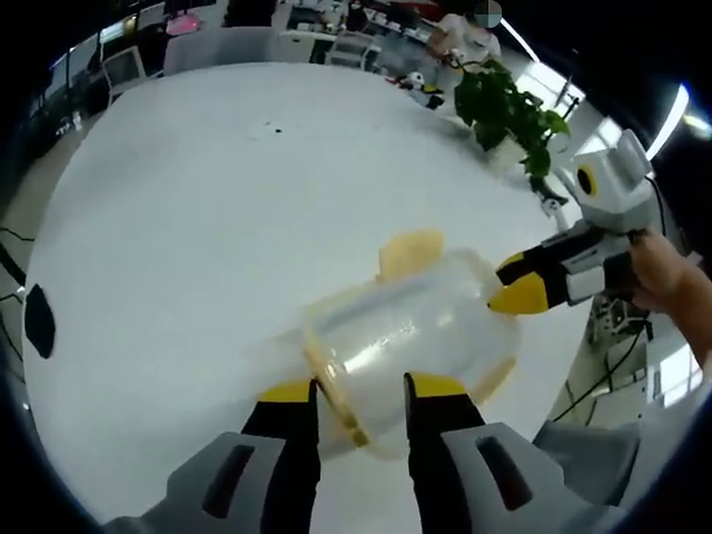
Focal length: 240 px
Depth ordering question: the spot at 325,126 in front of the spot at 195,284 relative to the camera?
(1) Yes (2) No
2
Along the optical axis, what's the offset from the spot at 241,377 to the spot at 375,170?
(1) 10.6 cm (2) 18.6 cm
2
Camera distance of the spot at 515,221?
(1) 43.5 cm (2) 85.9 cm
1
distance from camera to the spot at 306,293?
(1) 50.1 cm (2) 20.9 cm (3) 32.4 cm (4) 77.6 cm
2
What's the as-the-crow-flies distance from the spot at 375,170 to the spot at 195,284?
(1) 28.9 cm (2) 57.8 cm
1
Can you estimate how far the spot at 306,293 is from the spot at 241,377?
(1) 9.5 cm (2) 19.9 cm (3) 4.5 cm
1
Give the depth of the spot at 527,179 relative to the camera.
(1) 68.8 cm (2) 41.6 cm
1
